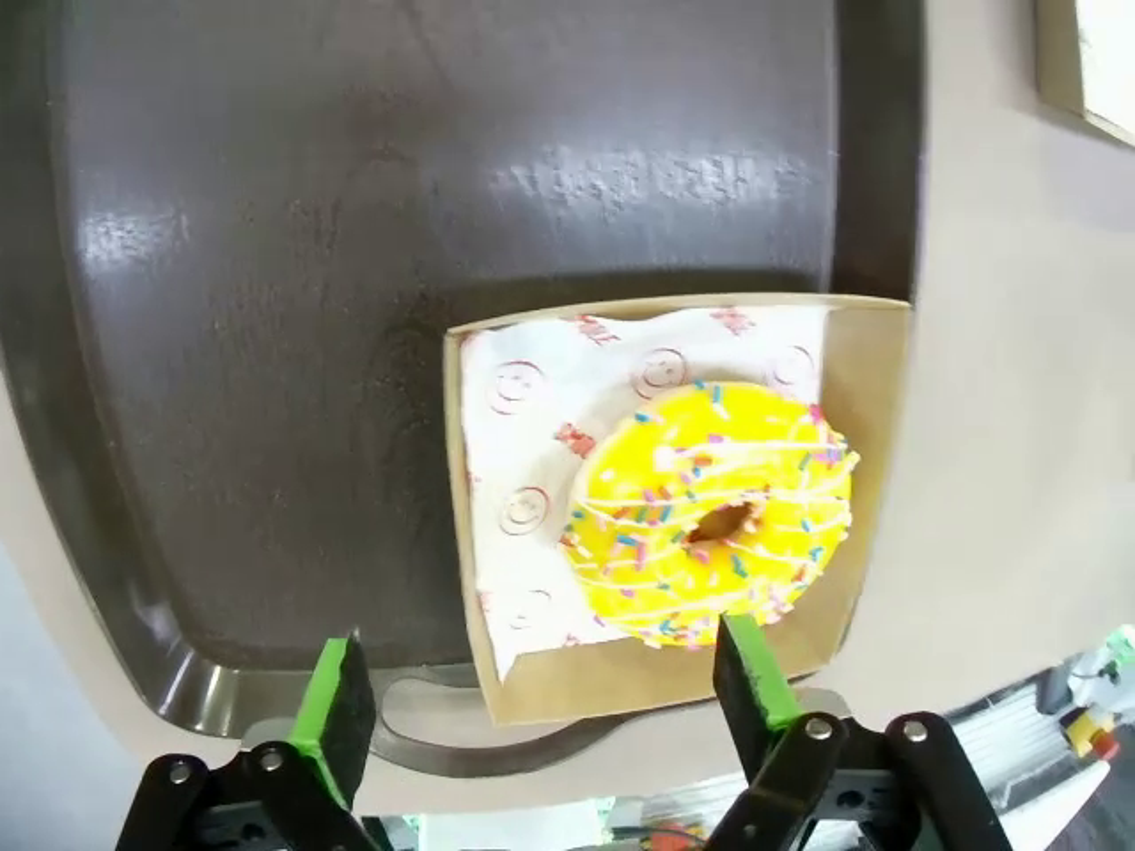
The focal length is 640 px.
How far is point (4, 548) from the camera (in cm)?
20.2
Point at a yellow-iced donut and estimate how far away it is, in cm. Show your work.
Position in the image: (712, 509)
Endpoints: (594, 609), (823, 419)
Apparent size = sqrt((823 - 594)^2 + (609 - 419)^2) = 298 px
Actual size ≈ 9.0 cm
Distance from the camera = focal length * actual size / apparent size = 640 * 9.0 / 298 = 19.3 cm
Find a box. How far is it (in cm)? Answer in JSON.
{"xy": [564, 683], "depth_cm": 22.2}
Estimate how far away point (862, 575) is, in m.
0.213
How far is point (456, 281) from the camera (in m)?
0.185
